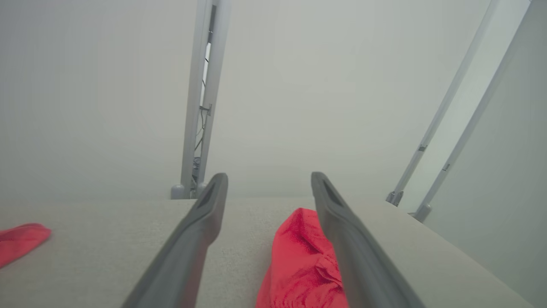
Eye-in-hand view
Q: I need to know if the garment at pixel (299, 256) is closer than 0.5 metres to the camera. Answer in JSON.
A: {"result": true}
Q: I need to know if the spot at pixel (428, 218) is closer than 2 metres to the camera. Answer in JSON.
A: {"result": true}
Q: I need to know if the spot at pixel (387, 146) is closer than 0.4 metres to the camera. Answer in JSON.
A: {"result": false}
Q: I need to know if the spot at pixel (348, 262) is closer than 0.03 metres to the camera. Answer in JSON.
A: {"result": false}
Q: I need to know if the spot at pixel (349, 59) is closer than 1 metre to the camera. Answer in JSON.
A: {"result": true}
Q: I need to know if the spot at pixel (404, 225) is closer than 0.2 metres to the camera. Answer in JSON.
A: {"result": false}
